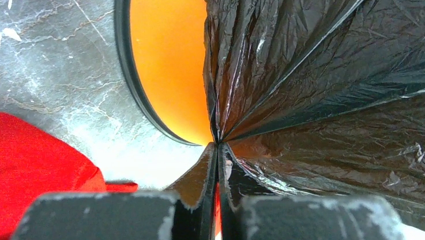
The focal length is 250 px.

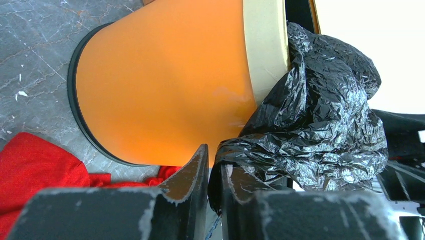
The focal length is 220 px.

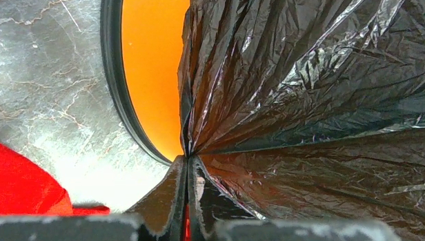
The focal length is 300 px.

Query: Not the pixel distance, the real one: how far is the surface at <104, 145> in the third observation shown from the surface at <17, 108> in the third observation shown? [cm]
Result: 6.1 centimeters
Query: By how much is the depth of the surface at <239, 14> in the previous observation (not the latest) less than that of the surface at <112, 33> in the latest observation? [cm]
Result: 3.5 centimeters
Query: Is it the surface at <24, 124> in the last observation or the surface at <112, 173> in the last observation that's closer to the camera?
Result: the surface at <24, 124> in the last observation
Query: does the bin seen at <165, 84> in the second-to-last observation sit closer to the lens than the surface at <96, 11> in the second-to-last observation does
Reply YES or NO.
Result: YES
